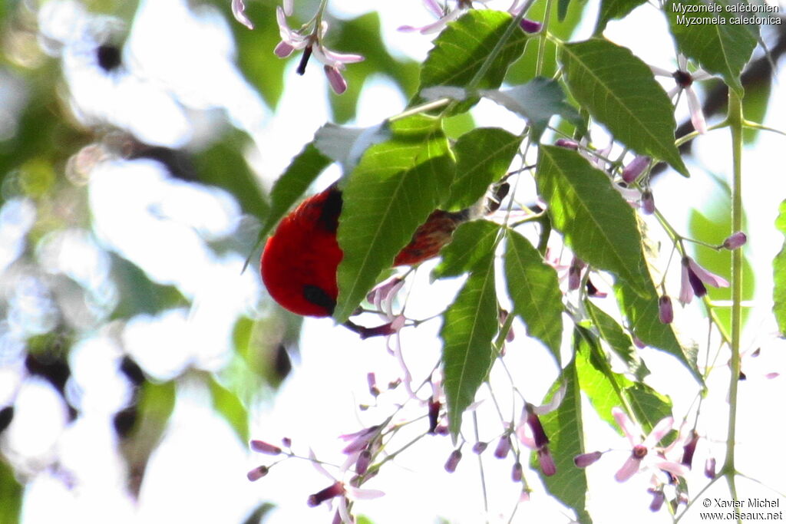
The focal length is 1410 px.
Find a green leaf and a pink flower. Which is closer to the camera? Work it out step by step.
Green leaf: pixel (388, 202), depth ≈ 34.6 cm
Pink flower: pixel (537, 432), depth ≈ 41.0 cm
Compare the depths: 34.6 < 41.0
Closer: green leaf
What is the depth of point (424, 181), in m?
0.35
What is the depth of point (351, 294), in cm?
35.4
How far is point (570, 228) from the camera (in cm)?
36.1
